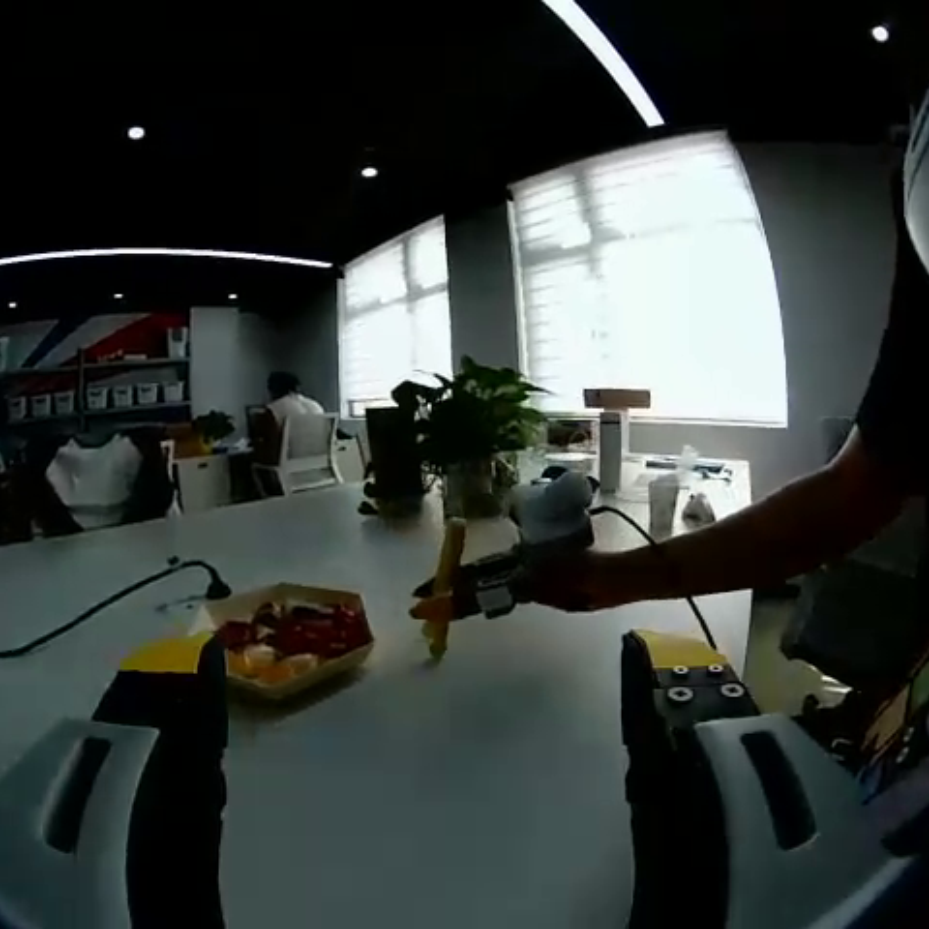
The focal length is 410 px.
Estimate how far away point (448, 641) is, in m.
0.402
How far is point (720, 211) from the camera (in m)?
1.461
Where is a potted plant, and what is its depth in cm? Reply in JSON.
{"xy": [477, 417], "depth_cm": 90.0}
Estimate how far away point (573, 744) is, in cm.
23.4
